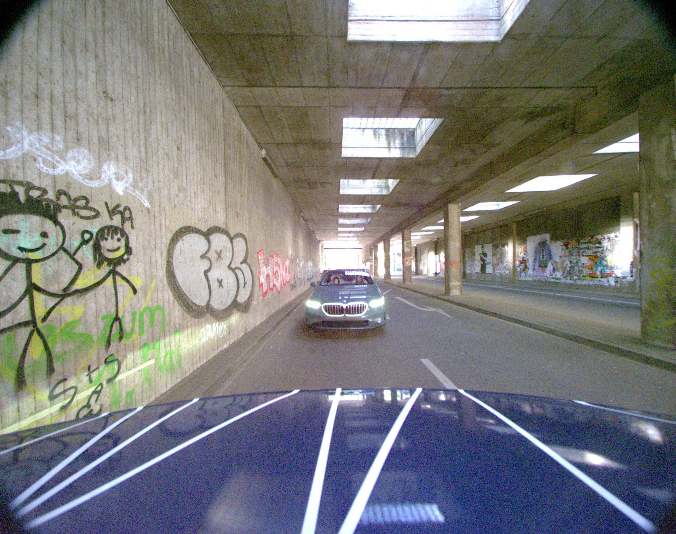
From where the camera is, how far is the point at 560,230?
46.3ft

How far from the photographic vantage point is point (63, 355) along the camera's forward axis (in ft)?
6.02

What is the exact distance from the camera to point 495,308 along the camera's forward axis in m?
7.95

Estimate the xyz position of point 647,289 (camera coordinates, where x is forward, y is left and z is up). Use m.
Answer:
(3.78, -4.92, -0.32)

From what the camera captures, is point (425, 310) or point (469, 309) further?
point (425, 310)

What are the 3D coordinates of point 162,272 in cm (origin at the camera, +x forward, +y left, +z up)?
(288, 215, -3)

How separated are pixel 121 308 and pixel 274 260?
581cm

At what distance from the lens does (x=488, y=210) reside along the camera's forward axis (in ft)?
48.8

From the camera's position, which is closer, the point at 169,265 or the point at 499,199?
the point at 169,265

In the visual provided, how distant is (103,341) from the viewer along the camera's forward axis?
214cm

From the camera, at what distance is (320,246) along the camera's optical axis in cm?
3040

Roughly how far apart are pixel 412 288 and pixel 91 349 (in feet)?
49.7

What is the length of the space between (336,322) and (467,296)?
9.47 m

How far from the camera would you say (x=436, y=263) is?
31820 millimetres

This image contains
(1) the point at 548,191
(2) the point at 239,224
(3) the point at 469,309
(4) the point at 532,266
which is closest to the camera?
(2) the point at 239,224

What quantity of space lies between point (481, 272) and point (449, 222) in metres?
14.6

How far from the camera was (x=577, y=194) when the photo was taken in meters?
11.7

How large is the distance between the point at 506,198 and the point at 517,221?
23.4 ft

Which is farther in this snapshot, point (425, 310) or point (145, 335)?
point (425, 310)

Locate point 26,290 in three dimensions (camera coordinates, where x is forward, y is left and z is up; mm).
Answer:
(1641, 2162, -145)

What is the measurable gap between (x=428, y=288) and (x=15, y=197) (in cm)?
1547

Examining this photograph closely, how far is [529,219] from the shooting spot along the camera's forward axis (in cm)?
1611

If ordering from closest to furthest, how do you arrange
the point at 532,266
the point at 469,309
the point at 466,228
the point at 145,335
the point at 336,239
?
the point at 145,335
the point at 469,309
the point at 532,266
the point at 466,228
the point at 336,239
